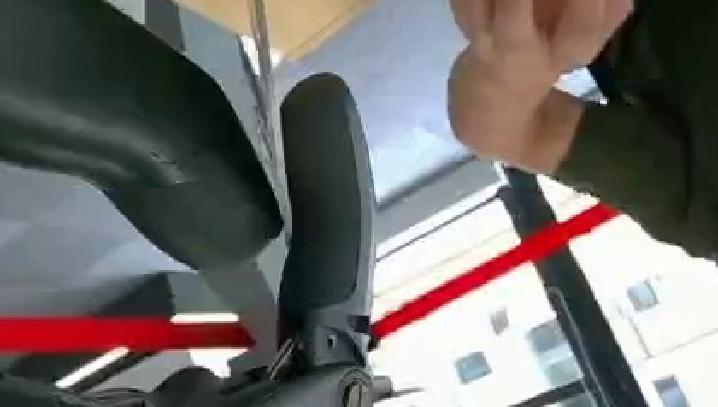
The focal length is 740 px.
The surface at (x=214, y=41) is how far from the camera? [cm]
Around 158.8 cm.
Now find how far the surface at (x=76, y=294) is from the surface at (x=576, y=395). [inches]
That's roughly 88.9 in.
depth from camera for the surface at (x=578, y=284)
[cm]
Approximately 335.2 cm.
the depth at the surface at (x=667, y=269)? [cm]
325.5 cm or so.
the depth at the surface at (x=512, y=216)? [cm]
It's roughly 355.2 cm from the lens.
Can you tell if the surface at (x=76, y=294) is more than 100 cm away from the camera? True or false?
true
